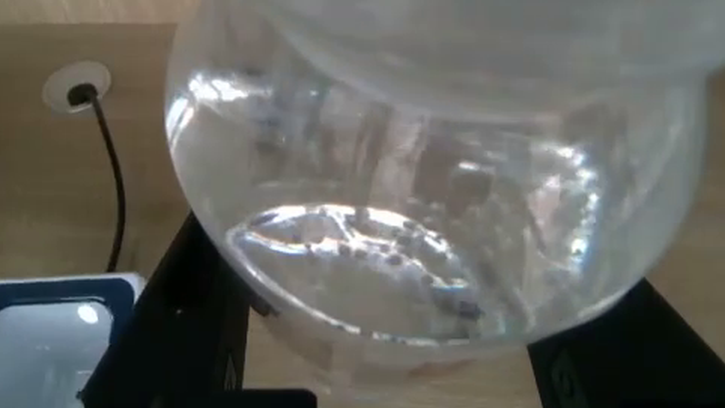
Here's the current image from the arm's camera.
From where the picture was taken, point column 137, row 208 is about 347 mm away.
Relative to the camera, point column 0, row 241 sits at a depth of 330 mm.
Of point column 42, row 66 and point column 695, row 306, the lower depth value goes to point column 695, row 306.
